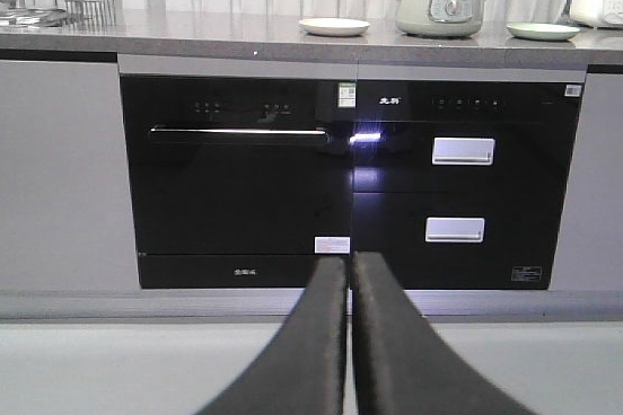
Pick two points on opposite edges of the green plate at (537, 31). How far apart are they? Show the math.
Physical size ≈ 17.6 cm
Edges: (507, 30), (575, 34)
Size in pixels = √((575 - 507)² + (34 - 30)²) = 68 px
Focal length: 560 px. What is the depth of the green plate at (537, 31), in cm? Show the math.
Depth = focal length × physical size / size in pixels = 560 × 17.6 / 68 = 144.9 cm
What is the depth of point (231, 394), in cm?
6.8
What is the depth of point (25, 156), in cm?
142.1
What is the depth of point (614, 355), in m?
1.54
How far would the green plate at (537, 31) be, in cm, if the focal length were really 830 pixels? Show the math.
Depth = focal length × physical size / size in pixels = 830 × 17.6 / 68 = 214.8 cm
